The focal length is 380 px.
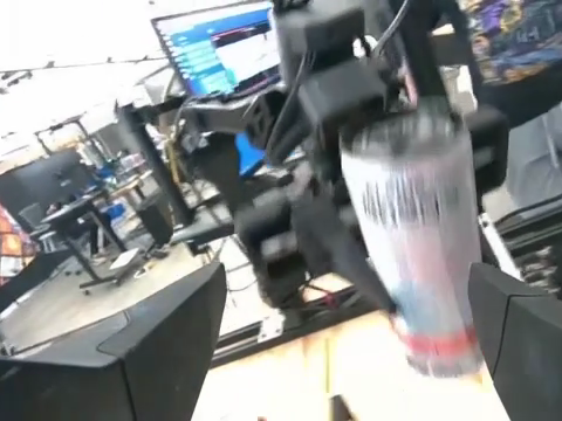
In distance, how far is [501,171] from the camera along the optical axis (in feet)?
0.820

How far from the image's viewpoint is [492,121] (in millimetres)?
228

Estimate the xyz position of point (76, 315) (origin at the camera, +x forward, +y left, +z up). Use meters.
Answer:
(3.791, 1.971, -1.018)

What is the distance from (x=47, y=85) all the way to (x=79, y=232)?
1.944m

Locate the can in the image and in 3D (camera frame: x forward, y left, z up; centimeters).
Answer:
(416,235), at (15.6, -5.7, -1.1)

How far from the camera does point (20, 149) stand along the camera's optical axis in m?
4.884

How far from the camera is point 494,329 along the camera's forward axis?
0.084 m

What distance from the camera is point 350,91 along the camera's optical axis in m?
0.214

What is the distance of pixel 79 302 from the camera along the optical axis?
4.100 m

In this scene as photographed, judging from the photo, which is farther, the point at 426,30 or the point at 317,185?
the point at 426,30

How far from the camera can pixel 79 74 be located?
4.975 metres

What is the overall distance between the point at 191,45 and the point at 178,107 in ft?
0.891

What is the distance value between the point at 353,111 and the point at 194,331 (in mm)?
167

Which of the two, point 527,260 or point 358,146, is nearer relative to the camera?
point 358,146

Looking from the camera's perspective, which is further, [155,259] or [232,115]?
[155,259]

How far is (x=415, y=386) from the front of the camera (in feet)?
1.652

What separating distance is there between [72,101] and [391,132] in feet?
18.875

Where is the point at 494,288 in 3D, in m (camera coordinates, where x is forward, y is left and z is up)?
(0.084, -0.049, -0.018)
